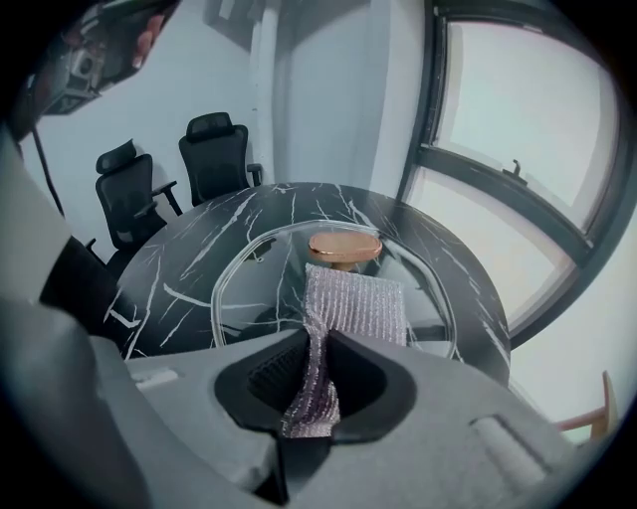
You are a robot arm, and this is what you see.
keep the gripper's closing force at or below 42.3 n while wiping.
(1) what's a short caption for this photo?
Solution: gripper holding a striped cloth over a table
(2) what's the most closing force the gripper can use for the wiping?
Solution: the closing force can be 42.3 n at most.
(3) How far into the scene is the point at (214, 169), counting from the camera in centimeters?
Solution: 88.2 centimetres
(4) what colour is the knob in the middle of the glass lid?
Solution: it's a coppery, rose gold colour.
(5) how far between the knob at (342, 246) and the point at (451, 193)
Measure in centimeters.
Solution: 77.5 centimetres
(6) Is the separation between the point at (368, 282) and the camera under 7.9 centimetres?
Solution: no
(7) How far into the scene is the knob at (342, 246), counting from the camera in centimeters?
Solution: 13.9 centimetres
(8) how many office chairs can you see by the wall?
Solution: there are two office chairs.
